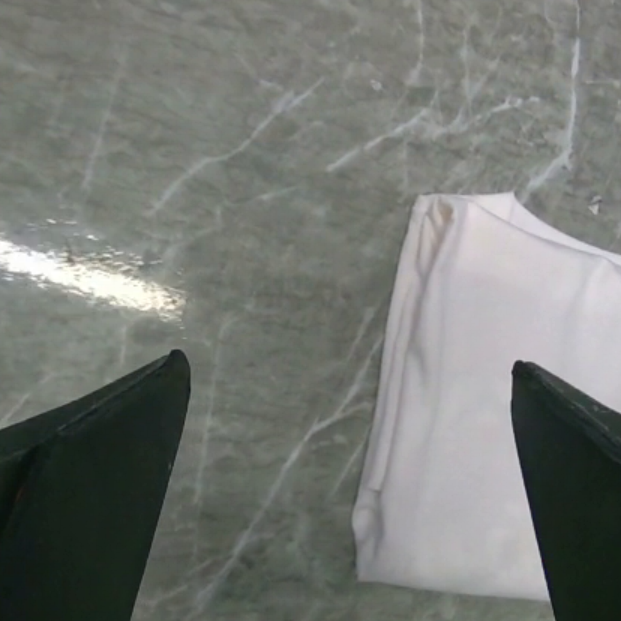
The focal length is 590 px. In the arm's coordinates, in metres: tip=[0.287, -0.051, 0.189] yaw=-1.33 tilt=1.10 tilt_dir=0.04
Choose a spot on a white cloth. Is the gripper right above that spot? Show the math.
White cloth: at (495, 290)
Where the gripper would land: (235, 389)
Offset right in the picture ≈ 0.145 m
Offset up in the picture ≈ 0.062 m
Picture right, in the arm's axes = (cos(yaw), sin(yaw)) = (cos(-1.33), sin(-1.33)) = (0.238, -0.971)
Picture up, in the arm's axes = (-sin(yaw), cos(yaw)) = (0.971, 0.238)
Move = offset right × picture right + offset up × picture up = 0.145 × (0.238, -0.971) + 0.062 × (0.971, 0.238) = (0.095, -0.126) m
Target = tip + move = (0.287, -0.051) + (0.095, -0.126) = (0.382, -0.177) m
Distance to move = √(0.095² + (-0.126)²) = 0.158 m
Lined up (within 0.02 m)? 0.158 ≥ 0.02, so no
